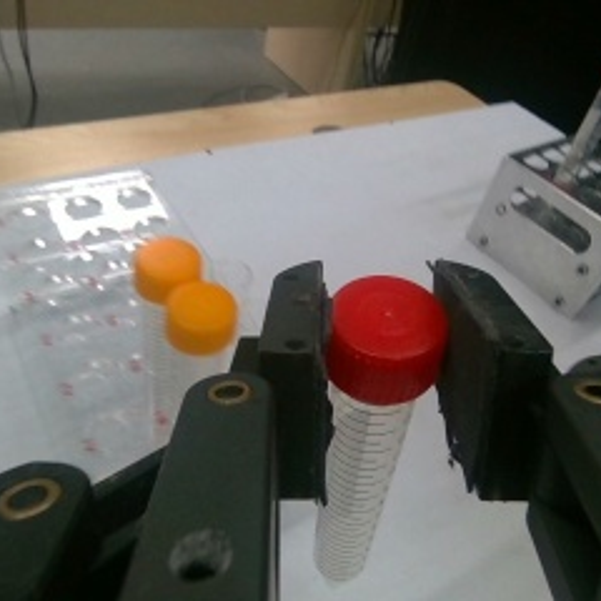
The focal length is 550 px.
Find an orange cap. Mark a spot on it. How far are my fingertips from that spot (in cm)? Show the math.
Where the fingertips would meet: at (370, 310), depth ~ 11.2 cm
Orange cap: at (166, 256), depth ~ 16.8 cm
Ahead = object depth - fingertip depth = 16.8 - 11.2 = 5.6 cm
Right of the fingertips ~ -5.8 cm
Down from the fingertips ~ -1.6 cm
Straight-line distance = sqrt(ahead**2 + right**2 + down**2) = sqrt(5.6**2 + (-5.8)**2 + (-1.6)**2) = 8.2 cm
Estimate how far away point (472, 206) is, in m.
0.46
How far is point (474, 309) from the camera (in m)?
0.09
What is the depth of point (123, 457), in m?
0.17
